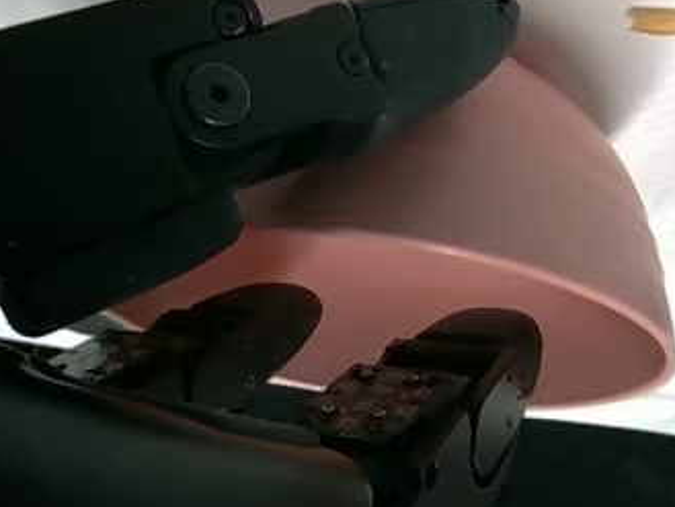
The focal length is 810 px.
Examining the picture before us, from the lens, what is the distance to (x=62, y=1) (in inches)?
7.06

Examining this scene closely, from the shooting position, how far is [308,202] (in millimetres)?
130

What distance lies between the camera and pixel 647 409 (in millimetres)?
456

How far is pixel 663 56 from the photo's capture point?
0.540 feet

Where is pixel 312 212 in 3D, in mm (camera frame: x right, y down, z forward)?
(-4, -7, 130)

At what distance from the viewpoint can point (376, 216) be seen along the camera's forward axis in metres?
0.130

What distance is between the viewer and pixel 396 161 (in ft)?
0.434

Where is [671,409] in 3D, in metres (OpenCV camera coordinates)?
(0.191, 0.089, 0.449)

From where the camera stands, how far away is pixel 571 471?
811mm

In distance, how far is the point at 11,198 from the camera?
0.262 ft

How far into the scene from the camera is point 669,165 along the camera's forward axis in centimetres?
20.5
